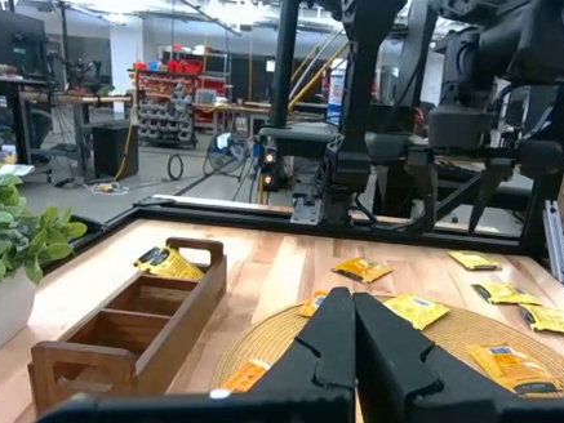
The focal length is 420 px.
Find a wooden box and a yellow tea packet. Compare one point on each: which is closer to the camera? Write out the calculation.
Wooden box: pixel (118, 355), depth ≈ 29.8 cm
Yellow tea packet: pixel (420, 310), depth ≈ 54.8 cm
Depths: 29.8 < 54.8
Answer: wooden box
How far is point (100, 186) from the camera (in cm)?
349.5
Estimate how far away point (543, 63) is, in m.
0.37
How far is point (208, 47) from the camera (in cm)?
434.8
